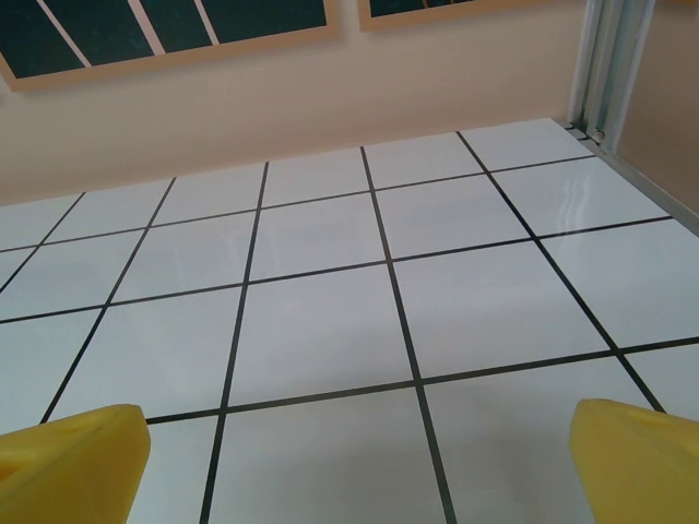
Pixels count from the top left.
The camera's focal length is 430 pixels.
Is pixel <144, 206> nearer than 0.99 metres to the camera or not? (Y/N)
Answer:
Y
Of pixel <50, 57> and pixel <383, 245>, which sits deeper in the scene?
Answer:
Pixel <50, 57>
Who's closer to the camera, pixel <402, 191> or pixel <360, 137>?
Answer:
Pixel <402, 191>
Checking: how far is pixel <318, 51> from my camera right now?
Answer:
0.422 metres
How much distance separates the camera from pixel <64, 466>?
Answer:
0.069 metres
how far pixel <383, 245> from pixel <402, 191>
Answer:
0.077 metres
